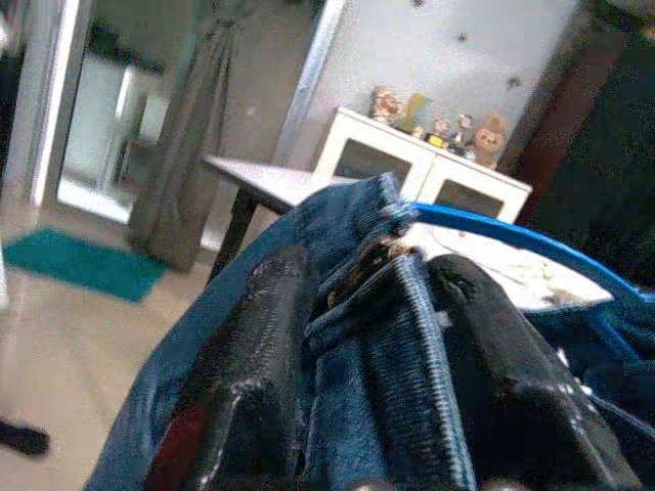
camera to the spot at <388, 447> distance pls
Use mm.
73 millimeters

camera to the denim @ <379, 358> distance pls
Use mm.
84 millimeters

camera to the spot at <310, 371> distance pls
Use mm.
106 millimeters

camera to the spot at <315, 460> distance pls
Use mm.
86 millimeters

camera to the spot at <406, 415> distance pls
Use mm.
72 millimeters

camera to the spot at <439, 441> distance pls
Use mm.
66 millimeters

